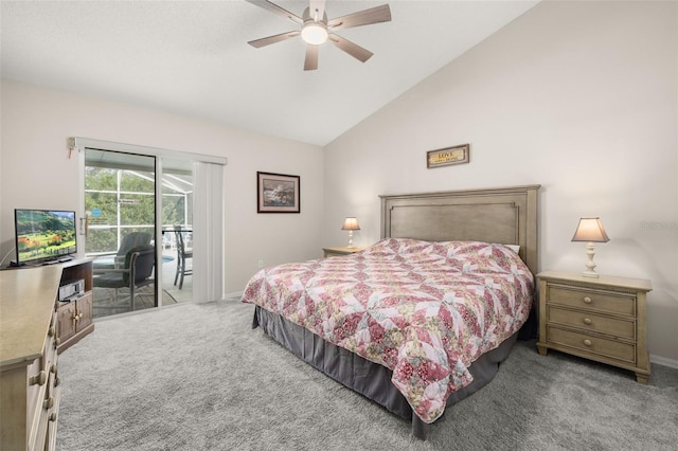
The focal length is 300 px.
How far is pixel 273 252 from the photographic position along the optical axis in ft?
16.0

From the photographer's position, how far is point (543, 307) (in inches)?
101

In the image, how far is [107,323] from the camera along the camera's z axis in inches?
131

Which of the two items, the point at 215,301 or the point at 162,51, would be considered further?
the point at 215,301

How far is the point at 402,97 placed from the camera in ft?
14.0

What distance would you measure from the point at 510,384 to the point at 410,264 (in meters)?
1.41

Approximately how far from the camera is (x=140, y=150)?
359cm

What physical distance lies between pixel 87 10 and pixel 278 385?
10.4ft

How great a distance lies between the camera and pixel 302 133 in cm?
491

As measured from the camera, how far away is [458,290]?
2082 millimetres

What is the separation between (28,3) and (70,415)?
9.40 ft

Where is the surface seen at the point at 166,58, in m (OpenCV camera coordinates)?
(-1.65, -1.60, 2.91)

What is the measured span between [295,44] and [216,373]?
3.06 meters

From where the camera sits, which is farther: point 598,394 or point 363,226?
point 363,226

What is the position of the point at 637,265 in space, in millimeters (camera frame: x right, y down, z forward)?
(2497, 333, 2539)

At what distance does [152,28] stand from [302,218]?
324 cm

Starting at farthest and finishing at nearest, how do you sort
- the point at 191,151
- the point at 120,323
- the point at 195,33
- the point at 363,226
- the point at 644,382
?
the point at 363,226
the point at 191,151
the point at 120,323
the point at 195,33
the point at 644,382

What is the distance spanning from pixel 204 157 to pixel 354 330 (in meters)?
3.28

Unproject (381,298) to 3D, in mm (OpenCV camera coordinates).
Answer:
(272, 461, 1925)

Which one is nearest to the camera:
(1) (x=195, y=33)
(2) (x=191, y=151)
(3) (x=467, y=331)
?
(3) (x=467, y=331)

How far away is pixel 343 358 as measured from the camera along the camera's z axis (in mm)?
2102

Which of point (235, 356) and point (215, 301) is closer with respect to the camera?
point (235, 356)

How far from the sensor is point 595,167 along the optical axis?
2.74 metres
